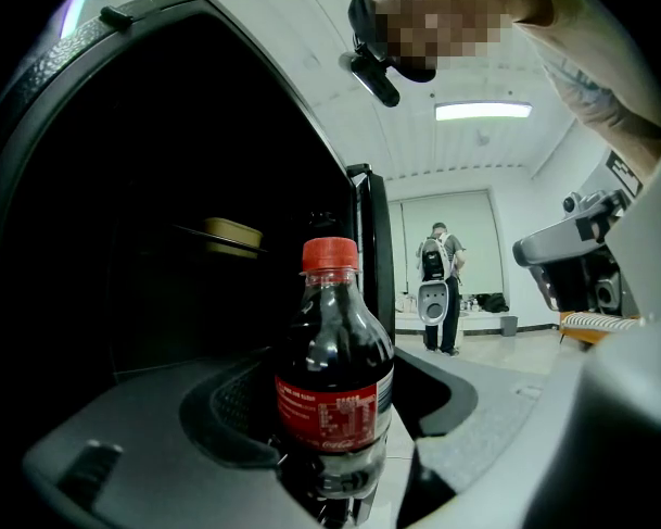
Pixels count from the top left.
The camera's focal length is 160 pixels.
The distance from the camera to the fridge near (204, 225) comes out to 0.2m.
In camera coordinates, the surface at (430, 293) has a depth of 1.6m.
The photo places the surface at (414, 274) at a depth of 2.9m.
